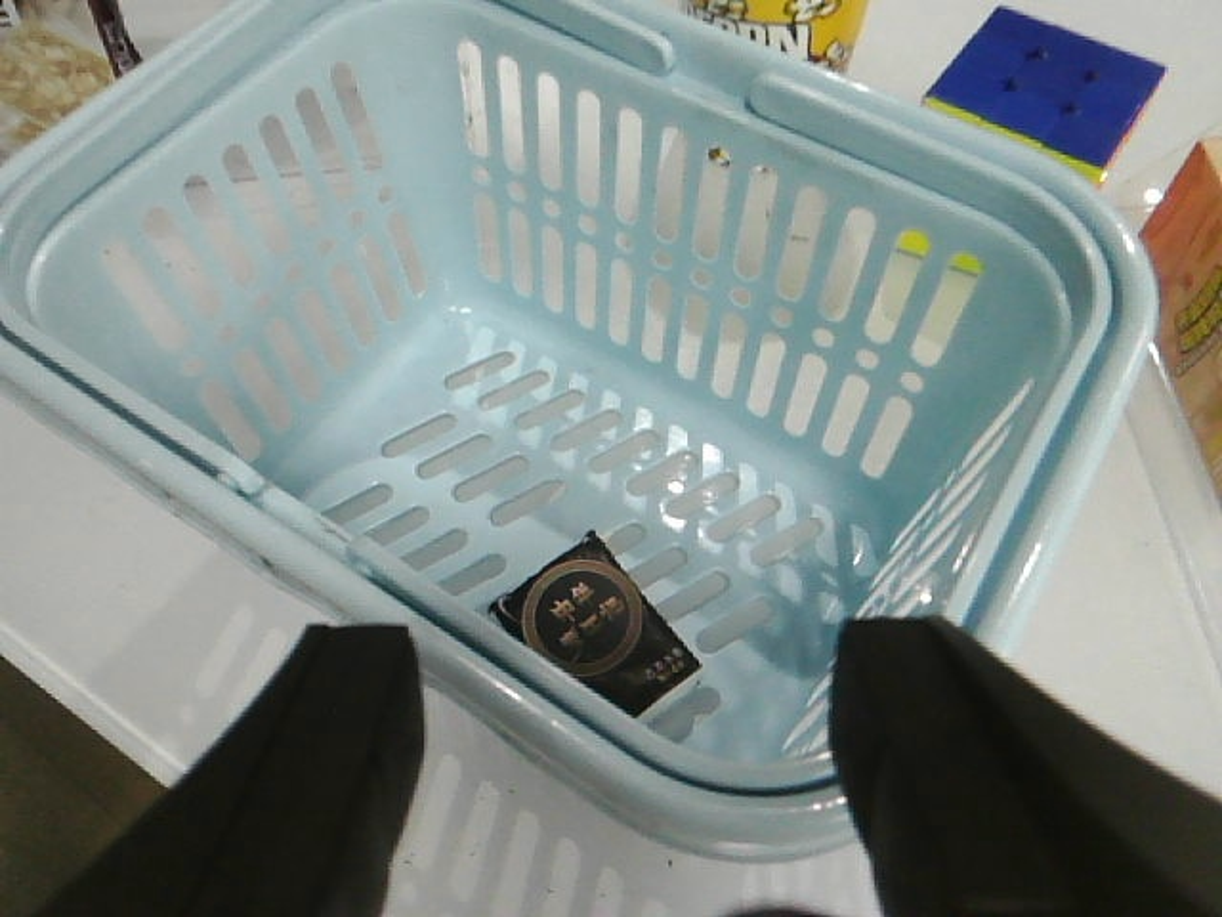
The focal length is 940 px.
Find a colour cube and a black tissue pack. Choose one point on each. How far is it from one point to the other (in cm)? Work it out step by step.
Colour cube: at (1041, 86), depth ≈ 45.6 cm
Black tissue pack: at (596, 619), depth ≈ 37.1 cm
Offset across the image ≈ 32.1 cm
Depth offset = 45.6 − 37.1 = 8.5 cm
Distance = √(offset across the image² + depth offset²) = √(32.1² + 8.5²) = 33.2 cm
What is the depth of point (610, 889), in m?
0.353
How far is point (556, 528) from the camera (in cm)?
42.6
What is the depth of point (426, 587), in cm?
21.8
